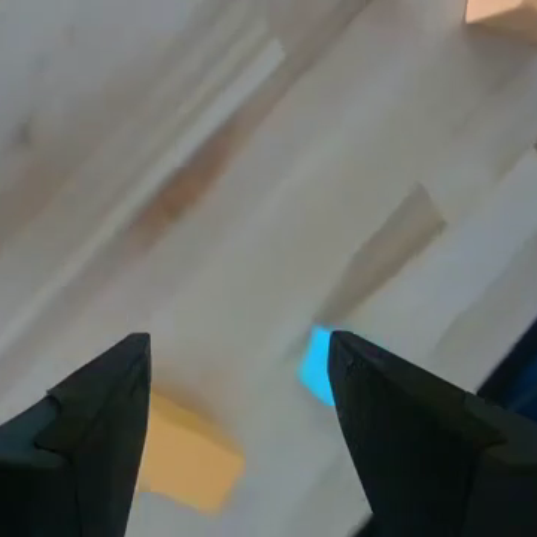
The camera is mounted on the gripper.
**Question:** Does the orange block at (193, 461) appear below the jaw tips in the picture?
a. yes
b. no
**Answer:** a. yes

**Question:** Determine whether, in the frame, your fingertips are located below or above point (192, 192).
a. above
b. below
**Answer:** b. below

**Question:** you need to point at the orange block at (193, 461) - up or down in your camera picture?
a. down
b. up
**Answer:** a. down

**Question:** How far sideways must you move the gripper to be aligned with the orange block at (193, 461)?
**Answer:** 1.4 cm to the left

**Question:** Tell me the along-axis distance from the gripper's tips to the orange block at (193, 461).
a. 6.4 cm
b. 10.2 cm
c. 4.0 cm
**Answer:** a. 6.4 cm

